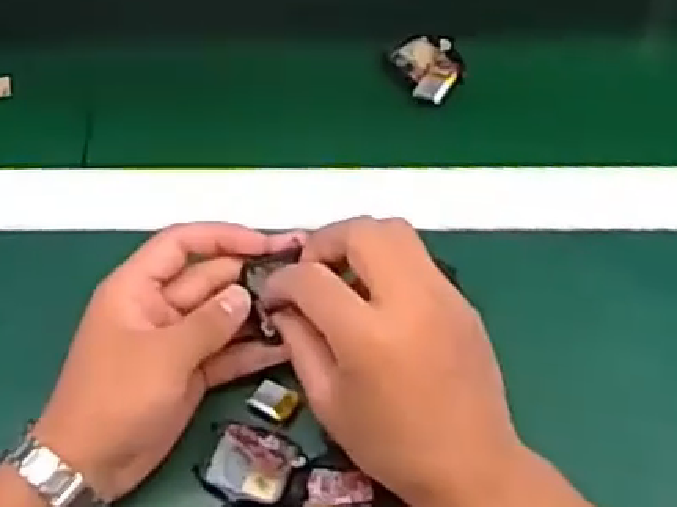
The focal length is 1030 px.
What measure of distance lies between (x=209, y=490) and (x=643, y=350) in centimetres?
23.3

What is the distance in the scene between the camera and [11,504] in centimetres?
42.6

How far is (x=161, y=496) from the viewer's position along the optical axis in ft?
1.57

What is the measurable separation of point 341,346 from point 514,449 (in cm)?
8.4

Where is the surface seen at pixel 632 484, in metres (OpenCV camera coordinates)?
(0.144, 0.114, 0.527)

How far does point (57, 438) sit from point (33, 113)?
24.2 cm

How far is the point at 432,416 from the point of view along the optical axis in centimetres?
42.5

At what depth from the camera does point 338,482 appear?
1.591ft

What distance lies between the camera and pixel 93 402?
0.44 m

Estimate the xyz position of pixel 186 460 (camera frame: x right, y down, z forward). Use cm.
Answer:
(-7.3, 9.9, 49.0)

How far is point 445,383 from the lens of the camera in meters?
0.43

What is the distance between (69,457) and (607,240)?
29.4 centimetres

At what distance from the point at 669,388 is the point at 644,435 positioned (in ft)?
0.09

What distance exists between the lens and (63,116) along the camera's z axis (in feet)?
1.98

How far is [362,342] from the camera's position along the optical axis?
16.69 inches

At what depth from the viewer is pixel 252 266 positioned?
48.6cm

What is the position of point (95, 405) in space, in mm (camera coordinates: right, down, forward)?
(-106, 66, 444)

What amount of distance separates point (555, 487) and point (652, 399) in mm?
129
